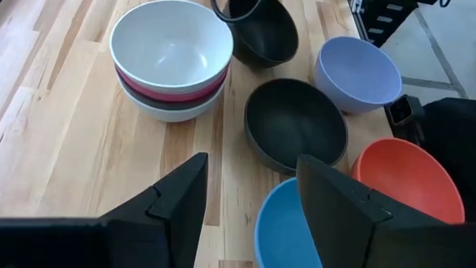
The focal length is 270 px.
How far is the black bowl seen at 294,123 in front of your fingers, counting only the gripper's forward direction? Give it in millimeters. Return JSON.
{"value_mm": 315}
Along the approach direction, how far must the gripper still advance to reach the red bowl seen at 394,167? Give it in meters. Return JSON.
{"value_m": 0.275}
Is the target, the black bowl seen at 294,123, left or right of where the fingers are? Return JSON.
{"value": "right"}
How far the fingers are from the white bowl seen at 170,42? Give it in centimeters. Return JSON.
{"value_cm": 33.1}
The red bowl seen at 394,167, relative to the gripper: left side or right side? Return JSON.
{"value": "right"}
